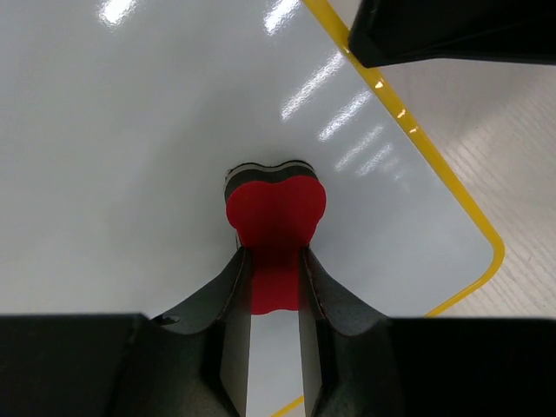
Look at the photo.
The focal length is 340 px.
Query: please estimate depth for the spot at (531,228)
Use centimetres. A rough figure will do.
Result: 20 cm
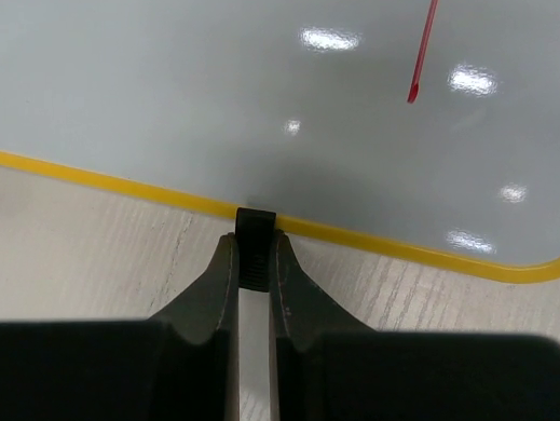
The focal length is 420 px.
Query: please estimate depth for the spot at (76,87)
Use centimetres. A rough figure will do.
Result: 17 cm
